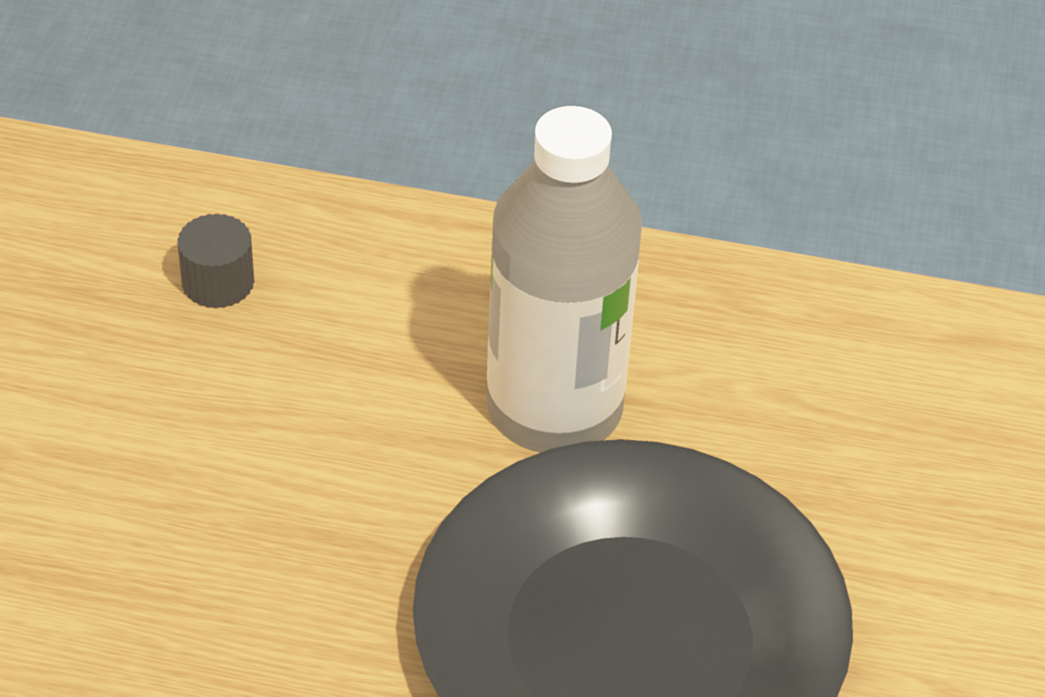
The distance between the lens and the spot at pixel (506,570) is 996 mm.
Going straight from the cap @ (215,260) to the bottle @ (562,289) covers 191 mm.
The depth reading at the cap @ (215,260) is 1080 mm.
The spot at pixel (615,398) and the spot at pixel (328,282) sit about 158 mm from each other.
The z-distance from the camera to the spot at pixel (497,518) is 1004 mm.
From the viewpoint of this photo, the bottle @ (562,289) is 969 mm away.
